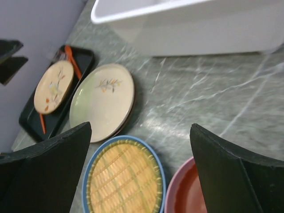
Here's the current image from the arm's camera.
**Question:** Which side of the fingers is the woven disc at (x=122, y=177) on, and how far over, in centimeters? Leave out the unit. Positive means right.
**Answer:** -4.1

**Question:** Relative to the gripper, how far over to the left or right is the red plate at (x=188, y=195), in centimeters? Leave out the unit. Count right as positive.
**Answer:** +7.7

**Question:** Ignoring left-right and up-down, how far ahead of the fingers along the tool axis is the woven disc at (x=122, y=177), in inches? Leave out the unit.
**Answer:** 1.3

